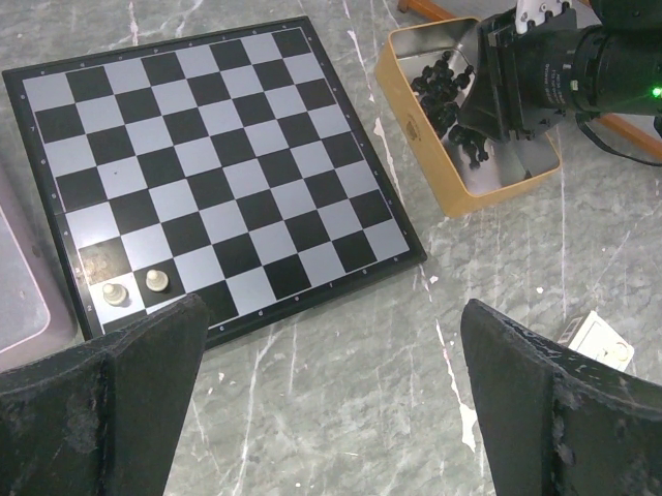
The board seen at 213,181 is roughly 27.9 cm across.
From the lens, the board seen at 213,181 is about 38.4 cm away.
